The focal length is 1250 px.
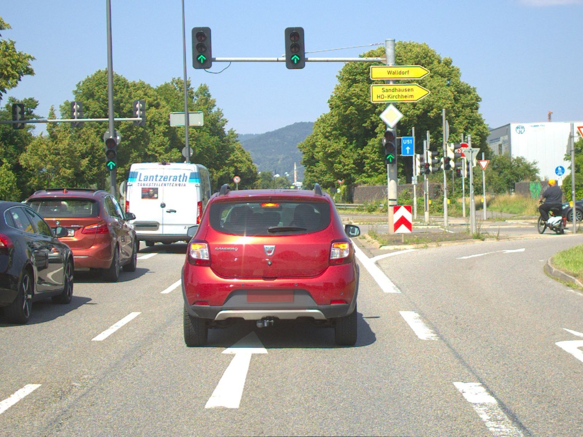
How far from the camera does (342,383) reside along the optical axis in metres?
10.2

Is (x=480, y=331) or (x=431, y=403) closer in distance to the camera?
(x=431, y=403)

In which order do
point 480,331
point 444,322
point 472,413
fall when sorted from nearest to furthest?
point 472,413
point 480,331
point 444,322

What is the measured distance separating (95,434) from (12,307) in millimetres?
6406

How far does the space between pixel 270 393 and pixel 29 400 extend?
1.78 meters

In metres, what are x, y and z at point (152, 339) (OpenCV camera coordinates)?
(-1.45, 1.26, 13.03)

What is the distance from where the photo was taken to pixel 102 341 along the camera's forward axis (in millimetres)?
12767

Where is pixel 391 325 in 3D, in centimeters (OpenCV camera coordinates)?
(113, 121, 1419)

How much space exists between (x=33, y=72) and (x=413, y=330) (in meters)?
52.0

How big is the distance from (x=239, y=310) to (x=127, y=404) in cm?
275

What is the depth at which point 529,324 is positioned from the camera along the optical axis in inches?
563

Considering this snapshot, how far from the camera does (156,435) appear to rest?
7851 mm

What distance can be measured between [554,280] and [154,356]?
1122 centimetres

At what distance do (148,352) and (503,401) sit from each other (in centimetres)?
414

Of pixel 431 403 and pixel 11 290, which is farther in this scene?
pixel 11 290

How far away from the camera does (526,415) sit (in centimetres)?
857

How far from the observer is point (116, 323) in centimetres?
1448

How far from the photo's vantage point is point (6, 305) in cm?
1435

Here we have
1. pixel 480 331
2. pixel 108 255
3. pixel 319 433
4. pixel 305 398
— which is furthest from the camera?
pixel 108 255

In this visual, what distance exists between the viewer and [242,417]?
27.7ft

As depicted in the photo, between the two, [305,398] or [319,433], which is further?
[305,398]

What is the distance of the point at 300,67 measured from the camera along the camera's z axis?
42.0 metres

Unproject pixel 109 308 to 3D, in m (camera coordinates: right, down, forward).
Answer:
(-2.39, 1.18, 16.46)
